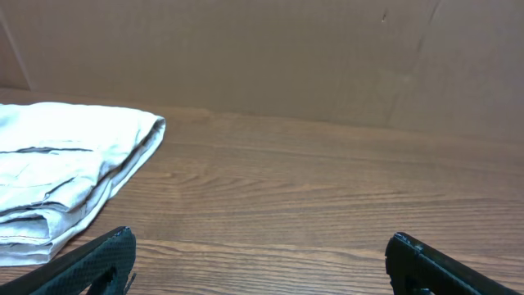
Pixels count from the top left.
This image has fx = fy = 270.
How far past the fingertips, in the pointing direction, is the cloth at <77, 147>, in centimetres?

23

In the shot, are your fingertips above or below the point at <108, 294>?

above

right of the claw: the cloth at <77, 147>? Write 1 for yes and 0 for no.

0

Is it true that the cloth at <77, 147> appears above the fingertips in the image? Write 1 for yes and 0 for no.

1

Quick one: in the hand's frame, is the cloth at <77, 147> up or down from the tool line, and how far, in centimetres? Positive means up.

-8

